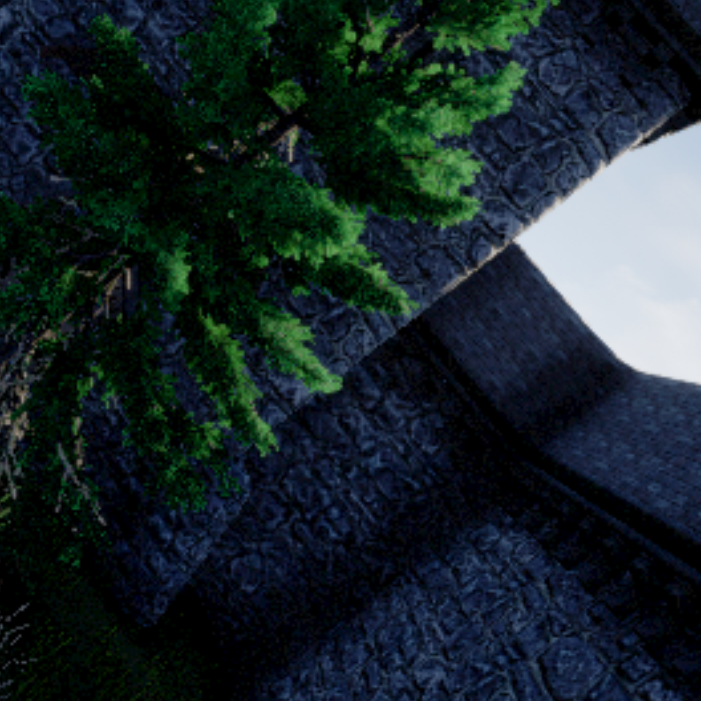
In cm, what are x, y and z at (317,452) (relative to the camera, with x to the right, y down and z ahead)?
(-88, 214, 1935)

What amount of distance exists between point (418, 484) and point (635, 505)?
6493 millimetres

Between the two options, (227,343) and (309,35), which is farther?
(227,343)

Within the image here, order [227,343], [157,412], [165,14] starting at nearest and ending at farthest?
[157,412], [227,343], [165,14]

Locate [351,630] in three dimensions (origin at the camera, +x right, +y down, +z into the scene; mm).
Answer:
(-174, 5419, 18026)

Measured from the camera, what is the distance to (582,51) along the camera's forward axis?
1635 centimetres

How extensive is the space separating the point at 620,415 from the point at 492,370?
278 centimetres

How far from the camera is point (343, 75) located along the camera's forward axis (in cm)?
735

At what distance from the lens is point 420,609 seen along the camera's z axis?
55.2 feet

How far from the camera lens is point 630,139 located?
1663 cm

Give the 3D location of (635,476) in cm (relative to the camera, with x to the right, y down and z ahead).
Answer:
(418, 180, 1465)

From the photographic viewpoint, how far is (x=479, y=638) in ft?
47.8

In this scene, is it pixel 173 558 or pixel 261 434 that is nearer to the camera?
pixel 261 434

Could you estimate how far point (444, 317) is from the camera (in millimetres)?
18891

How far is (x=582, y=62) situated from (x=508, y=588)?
939 centimetres

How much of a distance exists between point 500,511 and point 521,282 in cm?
468

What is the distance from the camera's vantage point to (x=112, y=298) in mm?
21872

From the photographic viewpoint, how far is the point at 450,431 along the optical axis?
1945cm

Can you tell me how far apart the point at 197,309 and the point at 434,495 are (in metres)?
12.2

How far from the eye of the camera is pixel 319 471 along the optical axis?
1938 cm

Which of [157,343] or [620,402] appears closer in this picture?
[157,343]

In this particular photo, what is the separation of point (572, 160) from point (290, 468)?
8.60 meters

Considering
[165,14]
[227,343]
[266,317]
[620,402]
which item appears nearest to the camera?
[266,317]
